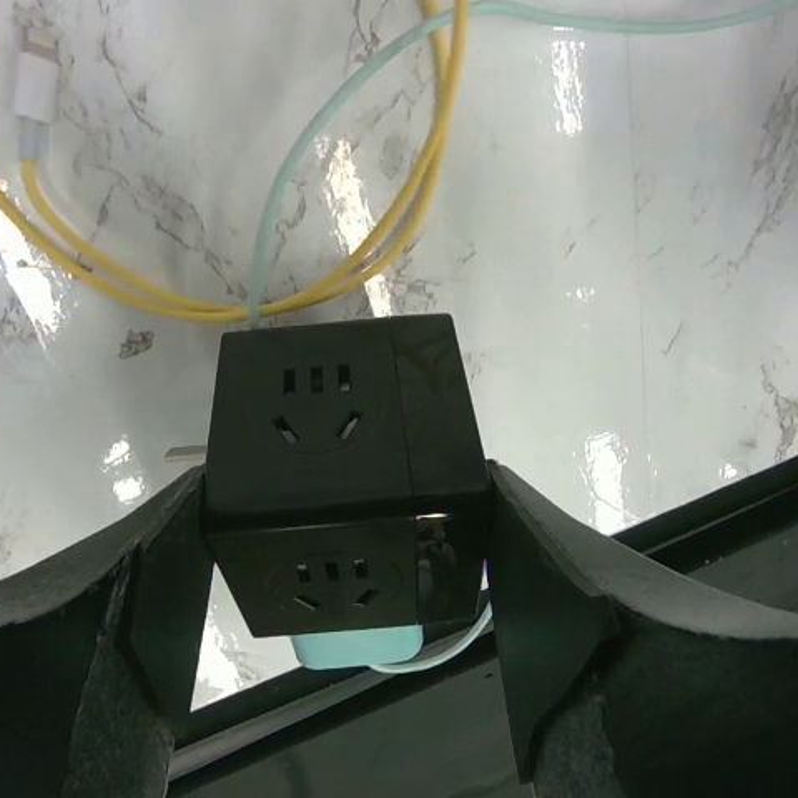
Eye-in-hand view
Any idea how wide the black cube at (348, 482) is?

Approx. 0.056 metres

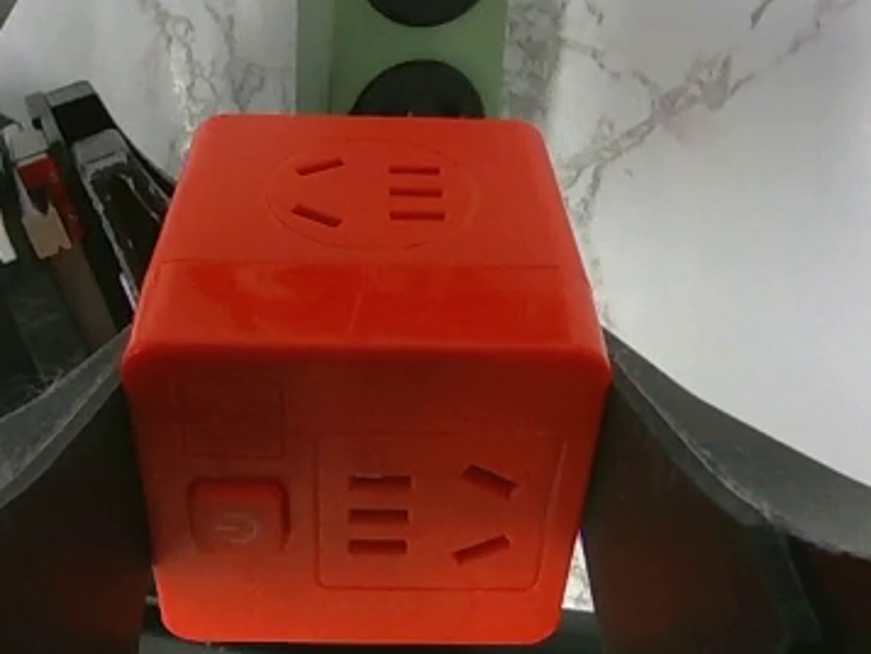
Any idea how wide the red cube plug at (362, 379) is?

Approx. 0.057 metres

